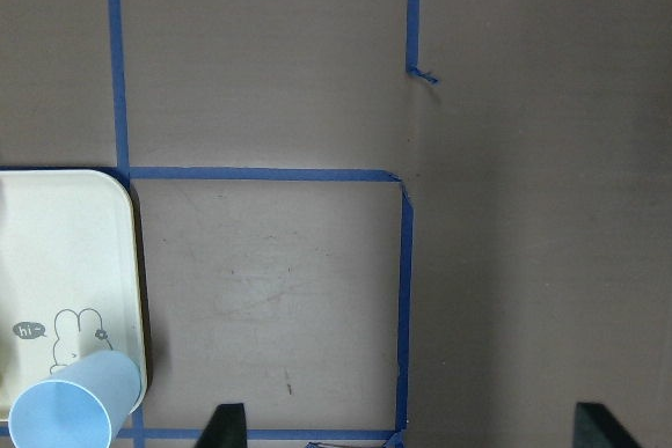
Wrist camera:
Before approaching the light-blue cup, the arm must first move 272 mm to the left and 141 mm down.
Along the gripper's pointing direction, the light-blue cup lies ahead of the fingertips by 270 mm.
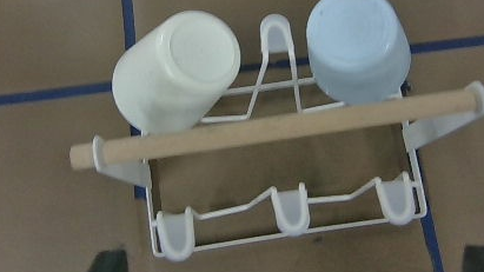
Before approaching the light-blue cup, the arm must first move 55 mm to the right and 47 mm up.
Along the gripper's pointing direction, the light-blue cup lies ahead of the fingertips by 195 mm.
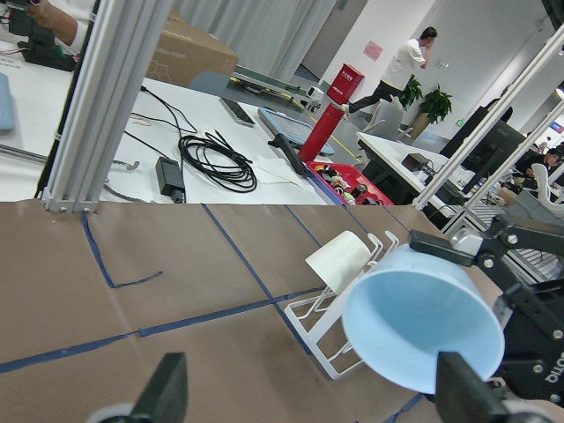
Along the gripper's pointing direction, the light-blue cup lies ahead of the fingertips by 141 mm.
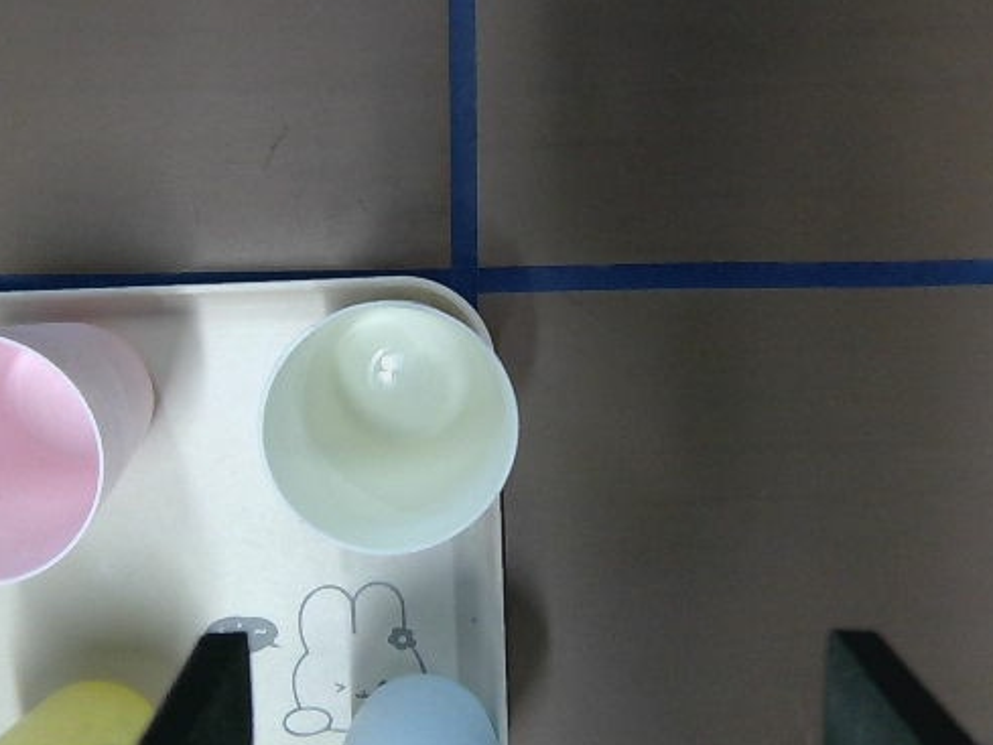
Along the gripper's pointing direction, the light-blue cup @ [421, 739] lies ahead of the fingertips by 150 mm.
